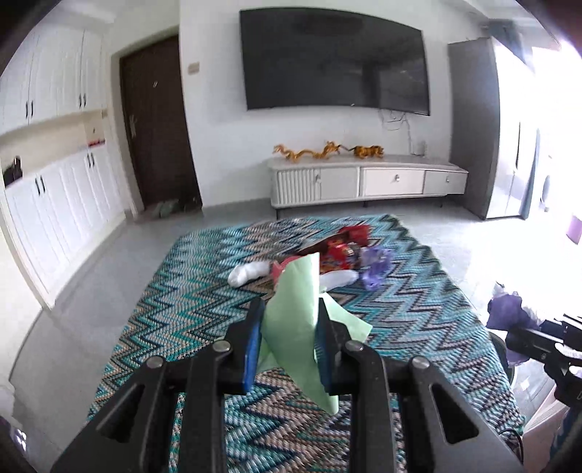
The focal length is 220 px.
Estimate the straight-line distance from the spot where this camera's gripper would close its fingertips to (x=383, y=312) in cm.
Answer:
23.0

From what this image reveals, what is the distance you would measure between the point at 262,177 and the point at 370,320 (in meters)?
1.589

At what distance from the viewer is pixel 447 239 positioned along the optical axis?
127.2 centimetres

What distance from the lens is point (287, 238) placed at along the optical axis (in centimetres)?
49.4

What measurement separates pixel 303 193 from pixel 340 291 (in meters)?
1.259

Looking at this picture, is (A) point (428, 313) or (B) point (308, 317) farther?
(A) point (428, 313)

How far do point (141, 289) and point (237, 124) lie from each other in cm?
131.2

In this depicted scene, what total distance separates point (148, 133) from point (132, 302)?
1.893 m

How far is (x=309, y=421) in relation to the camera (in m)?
0.181

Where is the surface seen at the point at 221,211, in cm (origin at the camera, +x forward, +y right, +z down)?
(184.8, -56.9, -28.6)

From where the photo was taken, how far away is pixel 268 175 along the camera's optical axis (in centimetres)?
170.4

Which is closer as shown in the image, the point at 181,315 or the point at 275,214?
the point at 181,315

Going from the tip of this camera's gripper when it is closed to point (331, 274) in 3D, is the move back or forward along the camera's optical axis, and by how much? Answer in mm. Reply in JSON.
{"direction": "forward", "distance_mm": 194}

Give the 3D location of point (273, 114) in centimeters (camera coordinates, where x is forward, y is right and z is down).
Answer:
(144.8, -10.5, -96.2)

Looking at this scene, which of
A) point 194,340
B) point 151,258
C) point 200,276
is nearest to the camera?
point 194,340

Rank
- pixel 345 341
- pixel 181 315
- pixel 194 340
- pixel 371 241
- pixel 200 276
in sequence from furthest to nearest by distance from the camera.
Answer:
pixel 371 241, pixel 200 276, pixel 181 315, pixel 194 340, pixel 345 341

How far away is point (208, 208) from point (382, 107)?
66.81 inches

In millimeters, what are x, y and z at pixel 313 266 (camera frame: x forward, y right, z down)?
(108, 12, 11)

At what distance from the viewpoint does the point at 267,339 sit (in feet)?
0.333

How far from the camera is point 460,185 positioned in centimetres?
158.8

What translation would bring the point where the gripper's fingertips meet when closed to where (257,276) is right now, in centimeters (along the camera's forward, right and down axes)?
(25.2, -5.3, 2.0)

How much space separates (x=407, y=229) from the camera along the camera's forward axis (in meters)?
0.476

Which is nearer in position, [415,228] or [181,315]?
[181,315]

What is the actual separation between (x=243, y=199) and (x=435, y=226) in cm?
156.1

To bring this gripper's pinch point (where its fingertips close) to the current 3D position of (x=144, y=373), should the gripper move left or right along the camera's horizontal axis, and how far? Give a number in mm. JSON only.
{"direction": "left", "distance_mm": 51}

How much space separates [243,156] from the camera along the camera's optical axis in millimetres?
1606

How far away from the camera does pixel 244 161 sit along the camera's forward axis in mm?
1626
